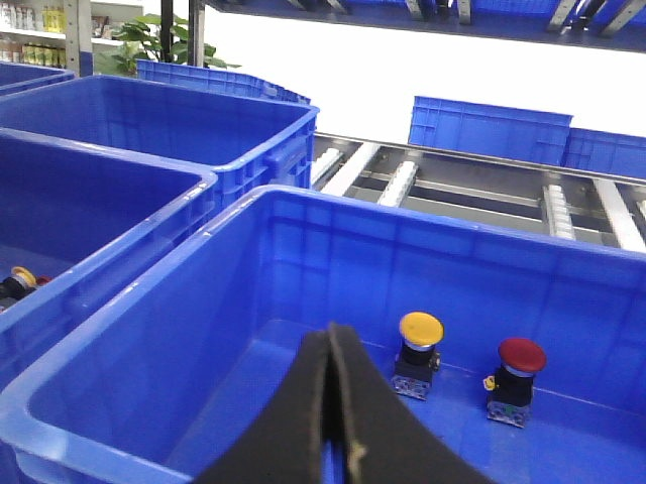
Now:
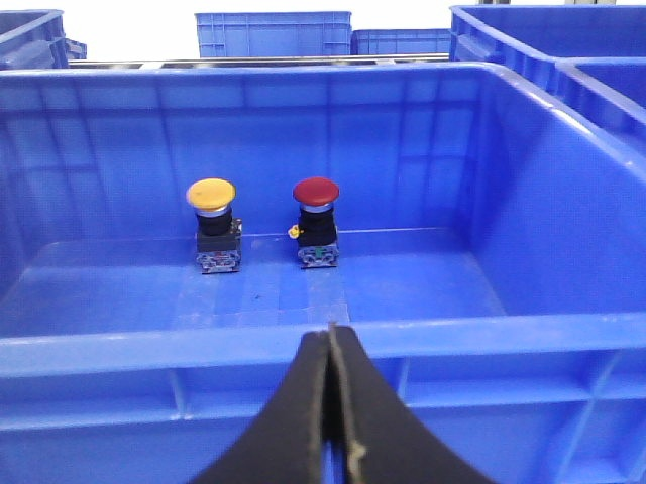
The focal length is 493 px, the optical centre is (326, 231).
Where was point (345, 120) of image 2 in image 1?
[568, 291]
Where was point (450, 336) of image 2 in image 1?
out of view
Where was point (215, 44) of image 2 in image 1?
[426, 126]
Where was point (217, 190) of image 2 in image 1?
[428, 328]
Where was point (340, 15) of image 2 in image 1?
[560, 117]
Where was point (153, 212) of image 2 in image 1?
[361, 317]
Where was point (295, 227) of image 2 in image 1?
[491, 378]
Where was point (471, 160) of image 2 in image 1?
out of view
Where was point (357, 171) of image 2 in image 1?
[567, 338]
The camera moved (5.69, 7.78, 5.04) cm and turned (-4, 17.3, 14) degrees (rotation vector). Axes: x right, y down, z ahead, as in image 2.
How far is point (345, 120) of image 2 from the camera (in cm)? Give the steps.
Same point in image 1: (568, 291)
Lens distortion: small
Corrected for the turn = (568, 291) rotated by (4, -17.3, -14) degrees = (406, 215)
Shift in y = 215 - 120 = 95 px
Pixels from centre = 215 - 231 = -16 px
Depth = (focal length * move down - pixels from centre * move ahead) / shift = (493 * 7.78 - (-16) * 5.04) / 95 = (3835.54 - (-80.64)) / 95 = 3916.18 / 95 = 41.2 cm
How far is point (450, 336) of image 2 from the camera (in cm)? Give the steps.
Same point in image 1: out of view, so can't triangulate
Depth by eye: about 14.6 cm
